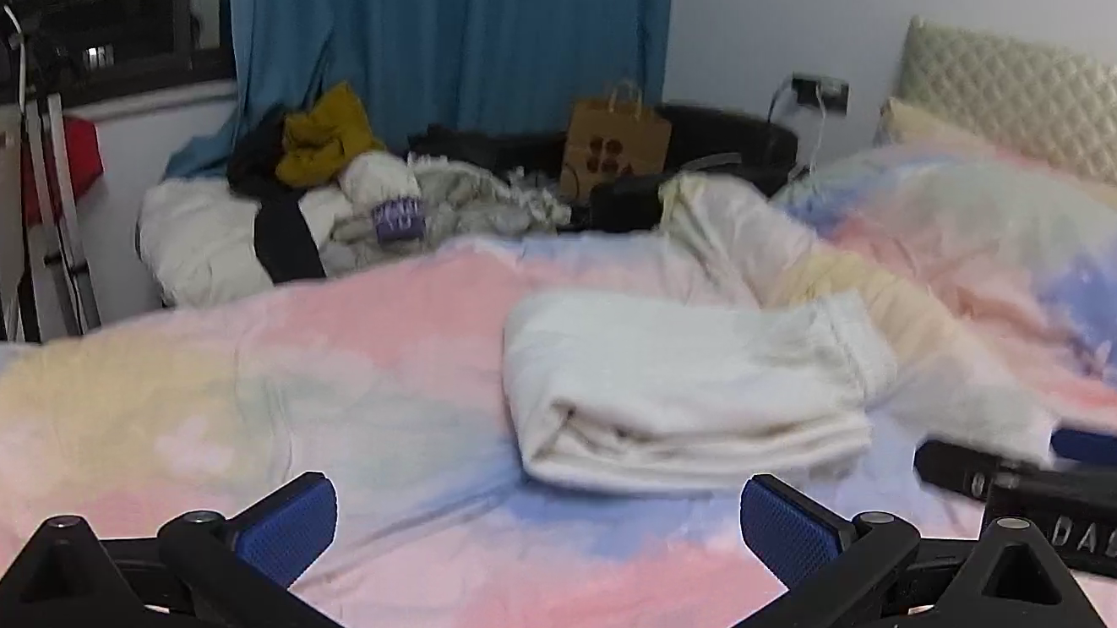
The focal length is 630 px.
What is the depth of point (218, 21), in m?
1.537
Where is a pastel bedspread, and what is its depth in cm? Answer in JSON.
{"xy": [197, 407], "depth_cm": 50.7}
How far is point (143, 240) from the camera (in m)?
1.168
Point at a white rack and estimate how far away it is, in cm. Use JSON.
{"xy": [19, 213], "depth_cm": 95.1}
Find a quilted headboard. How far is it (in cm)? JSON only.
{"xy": [1042, 103], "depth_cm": 90.1}
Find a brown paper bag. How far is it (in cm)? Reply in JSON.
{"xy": [615, 145], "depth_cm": 175.2}
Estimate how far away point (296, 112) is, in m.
1.450
